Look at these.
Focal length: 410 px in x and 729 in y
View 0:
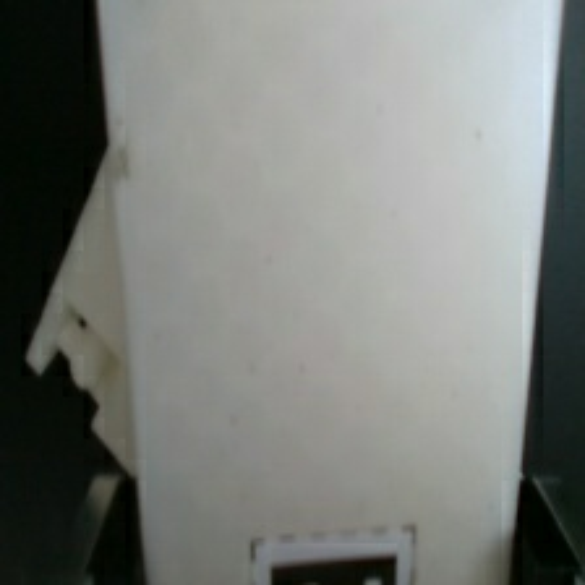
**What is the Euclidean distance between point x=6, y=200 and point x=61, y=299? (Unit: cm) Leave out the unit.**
14.3

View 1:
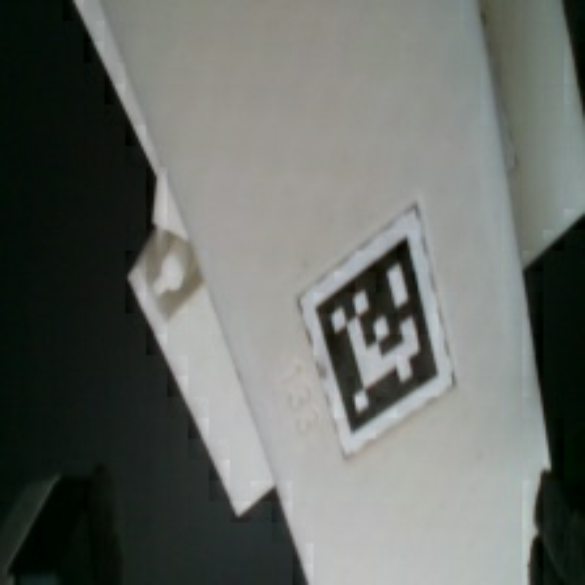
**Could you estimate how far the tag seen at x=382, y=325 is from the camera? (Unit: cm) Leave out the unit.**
8.5

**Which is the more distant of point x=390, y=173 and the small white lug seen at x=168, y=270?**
small white lug seen at x=168, y=270

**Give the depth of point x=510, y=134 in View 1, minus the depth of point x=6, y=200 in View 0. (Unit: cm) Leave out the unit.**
-9.2

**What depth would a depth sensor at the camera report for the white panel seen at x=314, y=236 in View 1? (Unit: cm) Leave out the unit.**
8.1

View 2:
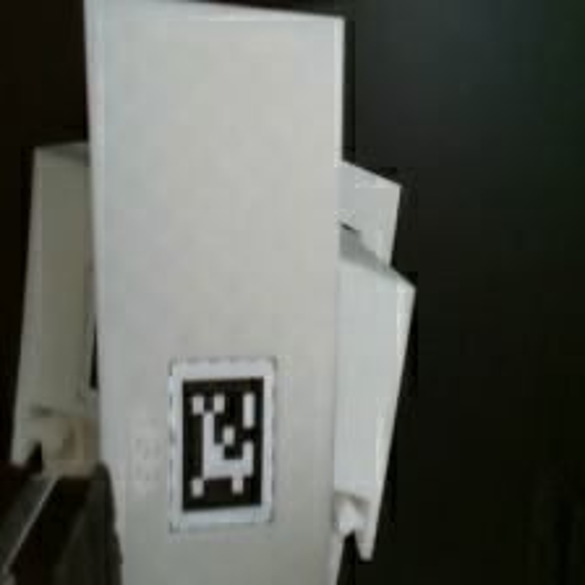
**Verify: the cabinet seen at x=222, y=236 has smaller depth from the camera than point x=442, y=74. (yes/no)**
Yes

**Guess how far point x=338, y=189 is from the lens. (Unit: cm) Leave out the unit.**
9.9

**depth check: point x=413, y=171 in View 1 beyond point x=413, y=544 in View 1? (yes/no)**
No

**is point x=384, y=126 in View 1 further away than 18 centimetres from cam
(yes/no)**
No

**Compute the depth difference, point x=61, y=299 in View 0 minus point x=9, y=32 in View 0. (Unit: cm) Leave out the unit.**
-9.7

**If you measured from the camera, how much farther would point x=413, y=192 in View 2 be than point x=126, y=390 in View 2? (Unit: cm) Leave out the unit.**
18.3

